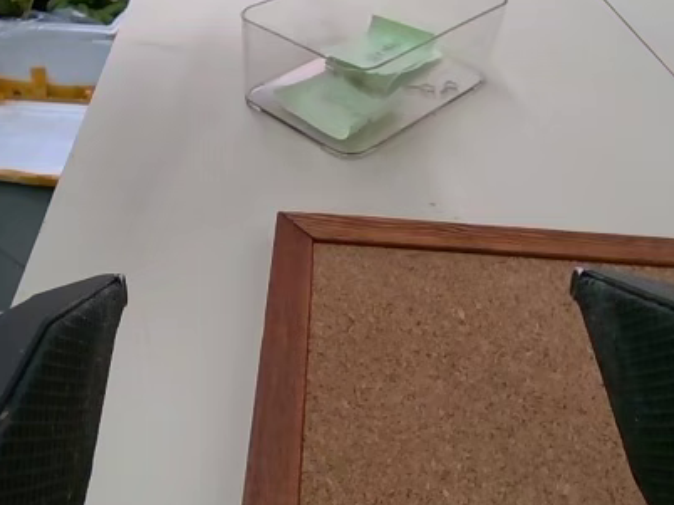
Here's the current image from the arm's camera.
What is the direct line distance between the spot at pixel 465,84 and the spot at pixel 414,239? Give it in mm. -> 169 mm
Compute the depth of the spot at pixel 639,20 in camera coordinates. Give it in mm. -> 517 mm
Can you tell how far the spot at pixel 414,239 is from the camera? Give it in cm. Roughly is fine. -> 30 cm
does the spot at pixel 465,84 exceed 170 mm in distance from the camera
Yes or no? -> yes
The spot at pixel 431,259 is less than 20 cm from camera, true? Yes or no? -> no
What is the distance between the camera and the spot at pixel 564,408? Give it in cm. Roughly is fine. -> 24 cm
